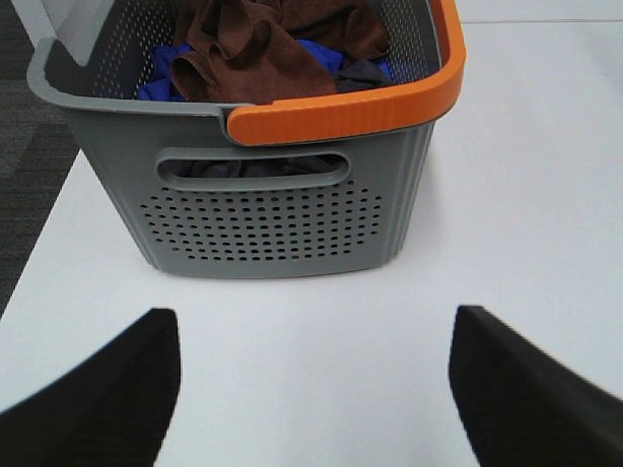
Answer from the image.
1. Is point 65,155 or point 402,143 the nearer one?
Point 402,143
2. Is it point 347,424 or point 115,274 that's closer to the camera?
Point 347,424
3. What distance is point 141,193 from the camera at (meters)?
0.334 m
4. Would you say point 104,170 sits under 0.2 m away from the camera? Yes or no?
No
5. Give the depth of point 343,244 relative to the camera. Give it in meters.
0.385 m
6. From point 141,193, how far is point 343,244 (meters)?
0.151 m
